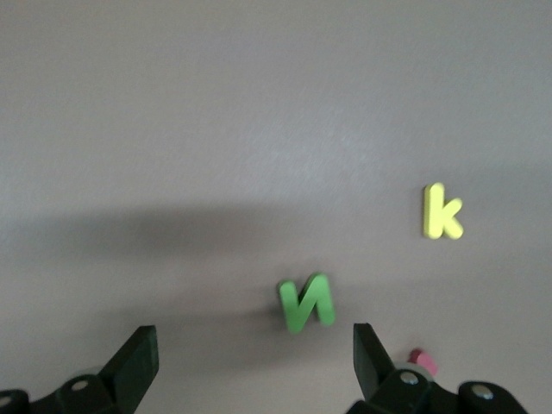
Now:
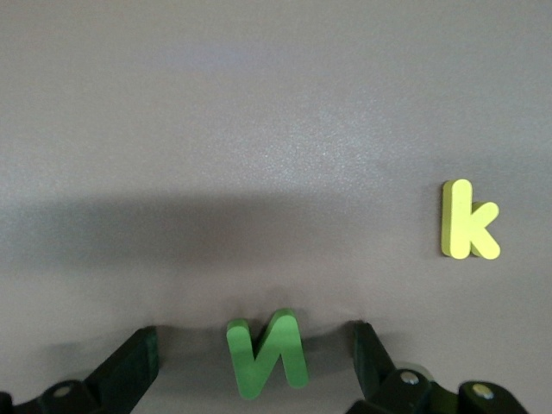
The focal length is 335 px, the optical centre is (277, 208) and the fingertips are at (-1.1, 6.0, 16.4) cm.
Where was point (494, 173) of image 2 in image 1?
[459, 179]
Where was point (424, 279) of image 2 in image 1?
[411, 253]
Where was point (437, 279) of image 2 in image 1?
[420, 253]
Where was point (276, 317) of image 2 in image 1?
[312, 277]
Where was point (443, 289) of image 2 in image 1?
[424, 260]
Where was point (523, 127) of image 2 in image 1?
[479, 147]
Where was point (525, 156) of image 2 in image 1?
[481, 168]
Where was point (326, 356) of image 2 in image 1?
[346, 304]
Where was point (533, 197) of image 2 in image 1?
[486, 195]
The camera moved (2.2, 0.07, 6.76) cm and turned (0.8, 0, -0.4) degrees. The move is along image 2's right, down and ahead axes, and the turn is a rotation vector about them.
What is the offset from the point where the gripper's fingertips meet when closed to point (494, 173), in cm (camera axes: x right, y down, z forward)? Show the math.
Same point in image 1: (459, 179)
Lens distortion: small
Corrected for the turn = (459, 179) rotated by (-0.8, 0, 0.4) degrees = (459, 185)
Parallax in x = 459 - 494 = -35 px
Pixels from centre = 459 - 277 = 182 px
Depth = (focal length * move right - pixels from centre * move ahead) / parallax = (335 * 2.2 - 182 * 6.76) / (-35) = (737 - 1230.32) / (-35) = -493.32 / (-35) = 14.1 cm
Right of the camera = (x - centre x) * depth / focal length = (494 - 277) * 14.1 / 335 = 9.1 cm
Down from the camera = (y - centre y) * depth / focal length = (173 - 208) * 14.1 / 335 = -1.5 cm
Offset = (right, down, depth) - fingertips = (9.1, -1.5, 14.1) - (-1.1, 6.0, 16.4) = (10.2, -7.5, -2.3) cm
Between the fingers? no
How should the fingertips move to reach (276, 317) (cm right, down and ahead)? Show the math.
Same point in image 1: (312, 277)
Lens distortion: small
Corrected for the turn = (312, 277) rotated by (-0.8, 0, 0.4) degrees = (312, 282)
Parallax in x = 312 - 276 = 36 px
Pixels from centre = 312 - 277 = 35 px
Depth = (focal length * move right - pixels from centre * move ahead) / parallax = (335 * 2.2 - 35 * 6.76) / 36 = (737 - 236.6) / 36 = 500.4 / 36 = 13.9 cm
Right of the camera = (x - centre x) * depth / focal length = (276 - 277) * 13.9 / 335 = 0.0 cm
Down from the camera = (y - centre y) * depth / focal length = (317 - 208) * 13.9 / 335 = 4.5 cm
Offset = (right, down, depth) - fingertips = (0.0, 4.5, 13.9) - (-1.1, 6.0, 16.4) = (1.1, -1.5, -2.5) cm
Between the fingers? maybe
